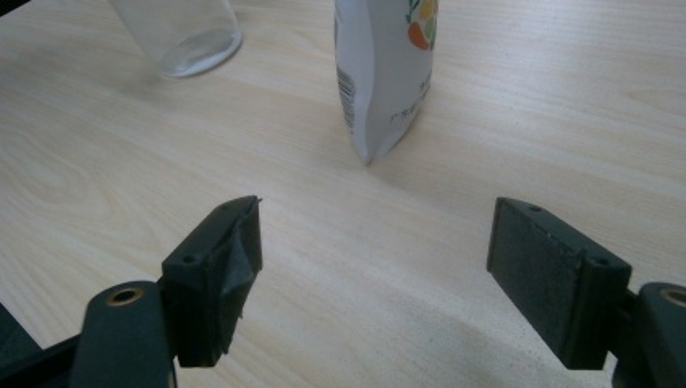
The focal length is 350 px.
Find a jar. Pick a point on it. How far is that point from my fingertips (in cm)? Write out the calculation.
Where the fingertips would meet: pixel (370, 214), depth ≈ 11.2 cm
Jar: pixel (182, 28), depth ≈ 26.2 cm
Ahead = object depth - fingertip depth = 26.2 - 11.2 = 15.0 cm
Right of the fingertips ≈ -12.9 cm
Down from the fingertips ≈ -13.1 cm
Distance = sqrt(ahead^2 + right^2 + down^2) = sqrt(15.0^2 + (-12.9)^2 + (-13.1)^2) = 23.7 cm
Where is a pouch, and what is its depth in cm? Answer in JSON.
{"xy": [389, 73], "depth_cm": 15.5}
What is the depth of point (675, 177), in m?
0.155
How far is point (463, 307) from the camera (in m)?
0.139
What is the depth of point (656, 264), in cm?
13.5
